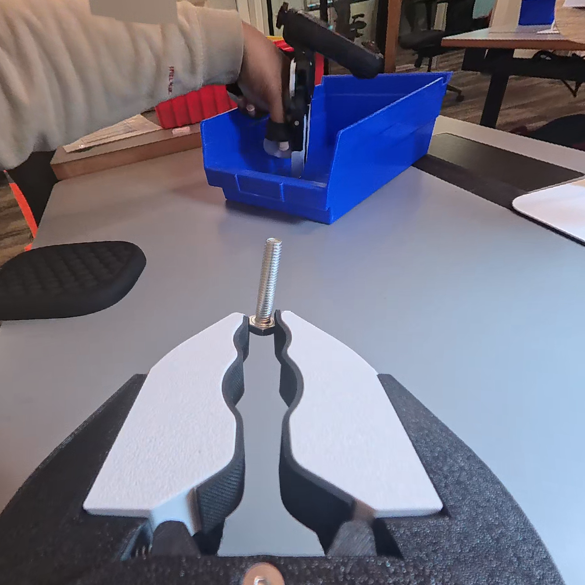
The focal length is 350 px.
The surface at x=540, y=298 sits 306 millimeters from the camera.
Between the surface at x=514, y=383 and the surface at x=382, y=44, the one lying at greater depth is the surface at x=382, y=44.
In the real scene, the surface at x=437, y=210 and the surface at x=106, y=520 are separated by 461 millimeters, point to point.
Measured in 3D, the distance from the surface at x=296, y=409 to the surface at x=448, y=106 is 4296 millimeters.
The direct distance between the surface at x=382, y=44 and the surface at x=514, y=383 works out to 4118 millimeters.
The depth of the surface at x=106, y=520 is 54 millimeters.
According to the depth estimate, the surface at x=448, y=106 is 3742 millimeters from the camera.
